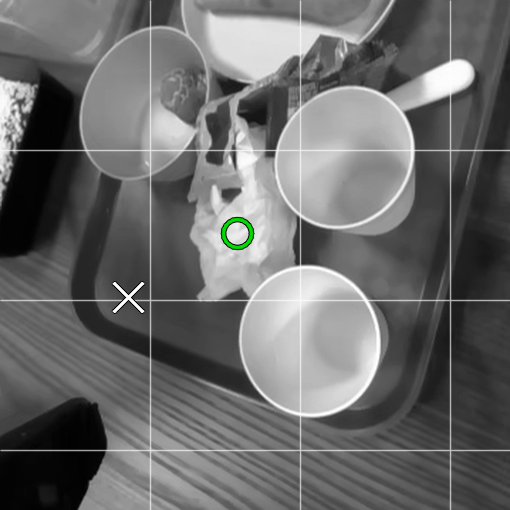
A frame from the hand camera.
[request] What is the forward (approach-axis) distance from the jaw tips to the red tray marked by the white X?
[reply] 0.26m.
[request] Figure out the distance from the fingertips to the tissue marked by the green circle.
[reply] 0.21m.
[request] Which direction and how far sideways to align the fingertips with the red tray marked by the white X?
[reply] Left: 0.16m.
